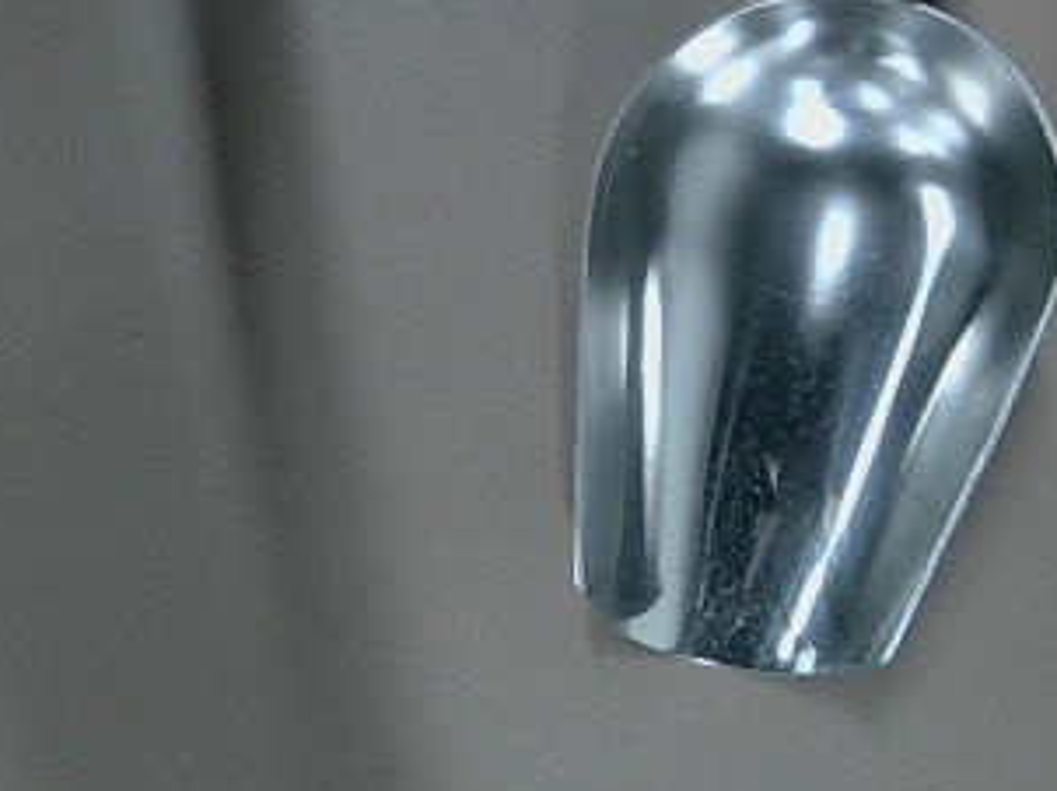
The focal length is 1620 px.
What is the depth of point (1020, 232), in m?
0.33
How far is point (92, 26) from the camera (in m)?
0.37
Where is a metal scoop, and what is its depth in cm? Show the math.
Pixel: (817, 372)
Endpoints: (651, 71), (1055, 139)
Apparent size = sqrt((1055 - 651)**2 + (139 - 71)**2) = 410 px
Real size ~ 8.2 cm
Distance from the camera = focal length * real size / apparent size = 1620 * 8.2 / 410 = 32.4 cm
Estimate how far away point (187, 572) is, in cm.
36.7
